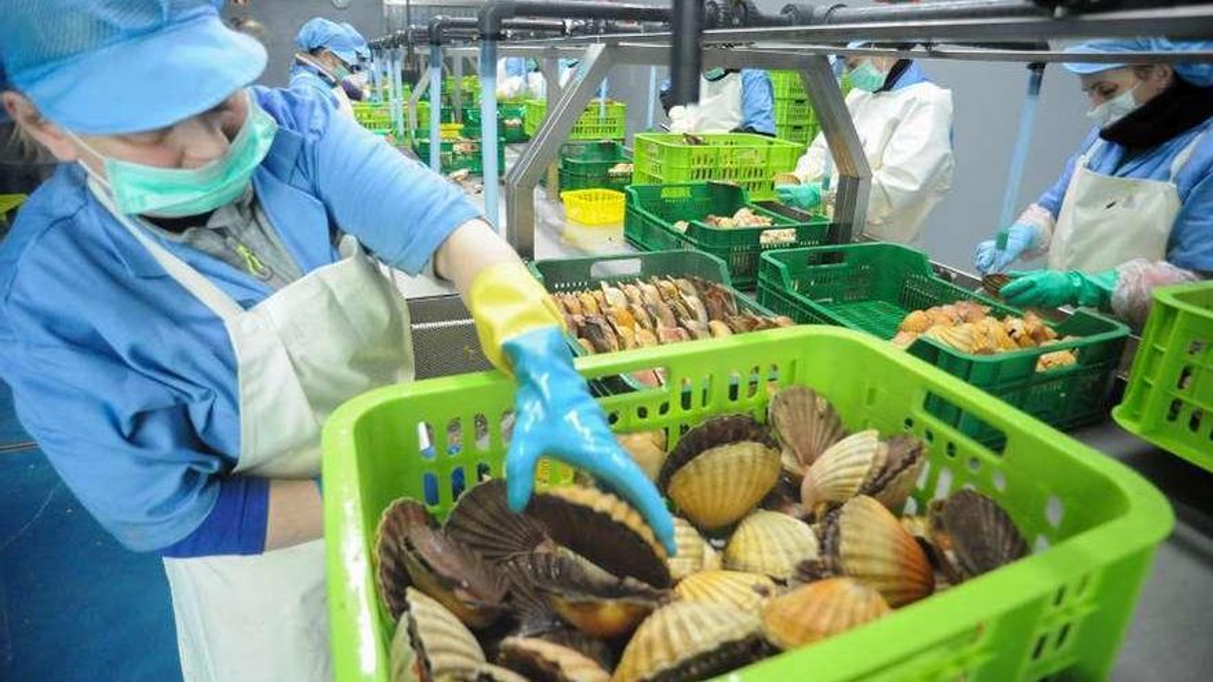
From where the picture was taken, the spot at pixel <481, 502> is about 25 in away.
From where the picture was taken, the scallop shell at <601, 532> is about 22 in away.
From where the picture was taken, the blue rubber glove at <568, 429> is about 22 in away.
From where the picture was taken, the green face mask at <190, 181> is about 26 in away.
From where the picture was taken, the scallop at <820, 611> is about 20 in away.
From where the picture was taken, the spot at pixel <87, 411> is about 25 in away.
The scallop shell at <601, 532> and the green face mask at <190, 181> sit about 17 in from each other.
